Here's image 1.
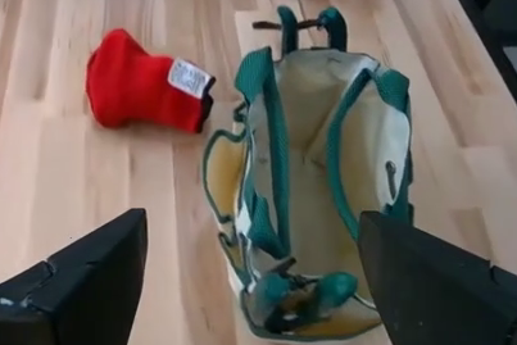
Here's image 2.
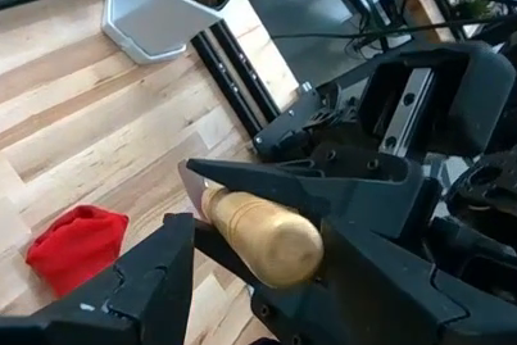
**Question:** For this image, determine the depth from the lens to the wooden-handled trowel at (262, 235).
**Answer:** 0.093 m.

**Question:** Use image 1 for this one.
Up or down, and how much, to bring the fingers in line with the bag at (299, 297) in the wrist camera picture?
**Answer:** Down 0.088 m.

